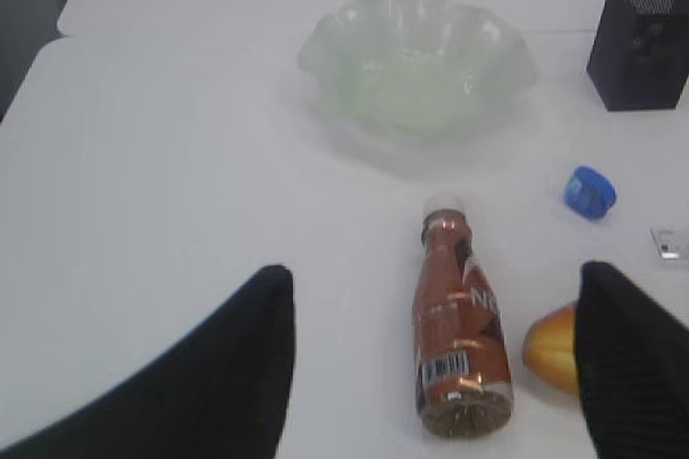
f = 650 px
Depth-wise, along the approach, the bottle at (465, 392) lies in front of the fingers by 0.186 m.
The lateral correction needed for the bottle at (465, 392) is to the right.
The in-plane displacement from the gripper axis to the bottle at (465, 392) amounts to 0.020 m right and 0.188 m down.
